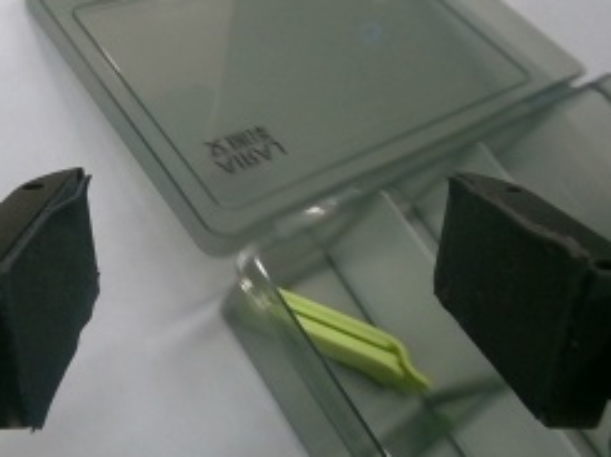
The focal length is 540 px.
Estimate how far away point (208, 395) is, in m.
0.163
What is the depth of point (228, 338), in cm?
17.2
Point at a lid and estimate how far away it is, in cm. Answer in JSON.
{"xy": [285, 73], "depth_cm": 22.9}
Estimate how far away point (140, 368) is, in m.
0.160
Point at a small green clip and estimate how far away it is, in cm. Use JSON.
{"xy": [350, 340], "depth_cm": 16.8}
